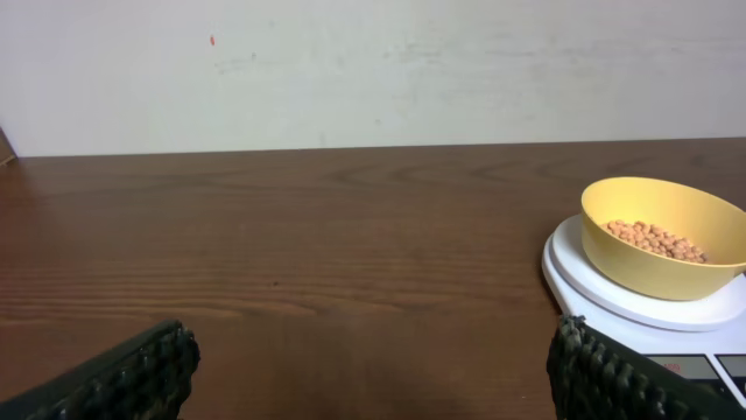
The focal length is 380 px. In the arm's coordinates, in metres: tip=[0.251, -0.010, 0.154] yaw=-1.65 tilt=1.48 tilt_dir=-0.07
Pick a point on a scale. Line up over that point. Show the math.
Scale: at (688, 334)
Spot straight below the gripper: below the image
Offset right in the image ≈ 0.219 m
Offset up in the image ≈ 0.119 m
Image right, in the arm's axes = (cos(yaw), sin(yaw)) = (cos(-1.65), sin(-1.65)) = (-0.079, -0.997)
Image up, in the arm's axes = (-sin(yaw), cos(yaw)) = (0.997, -0.079)
Move = offset right × image right + offset up × image up = 0.219 × (-0.079, -0.997) + 0.119 × (0.997, -0.079) = (0.101, -0.228) m
New position = tip + move = (0.251, -0.010) + (0.101, -0.228) = (0.352, -0.238) m
Distance to move = √(0.101² + (-0.228)²) = 0.249 m
Already lined up (within 0.02 m)? 0.249 ≥ 0.02, so no
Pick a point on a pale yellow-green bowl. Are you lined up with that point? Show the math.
Pale yellow-green bowl: at (697, 216)
Spot straight below the gripper: below the image
Offset right in the image ≈ 0.267 m
Offset up in the image ≈ 0.203 m
Image right, in the arm's axes = (cos(yaw), sin(yaw)) = (cos(-1.65), sin(-1.65)) = (-0.079, -0.997)
Image up, in the arm's axes = (-sin(yaw), cos(yaw)) = (0.997, -0.079)
Move = offset right × image right + offset up × image up = 0.267 × (-0.079, -0.997) + 0.203 × (0.997, -0.079) = (0.181, -0.282) m
New position = tip + move = (0.251, -0.010) + (0.181, -0.282) = (0.432, -0.292) m
Distance to move = √(0.181² + (-0.282)²) = 0.335 m
Lined up (within 0.02 m)? 0.335 ≥ 0.02, so no
